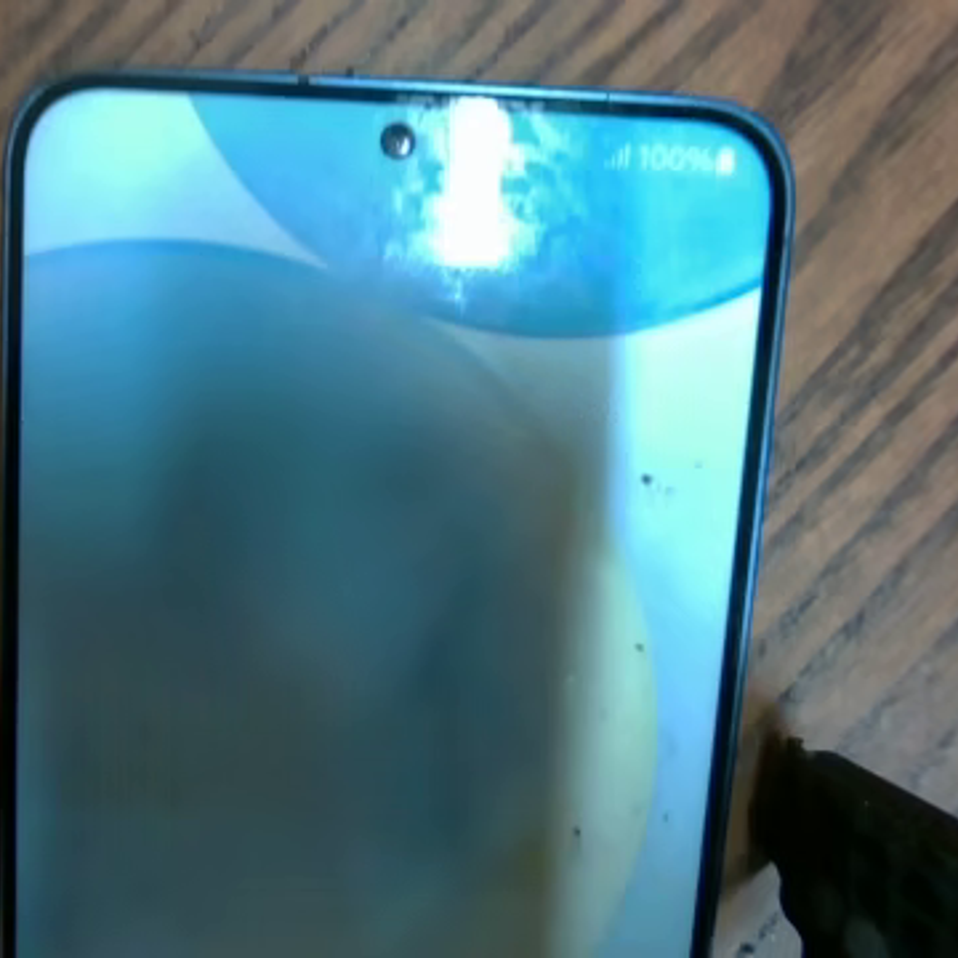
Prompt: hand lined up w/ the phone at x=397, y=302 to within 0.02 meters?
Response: Nope.

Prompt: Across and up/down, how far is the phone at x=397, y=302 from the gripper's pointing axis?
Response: Right 0.003 meters and up 0.051 meters.

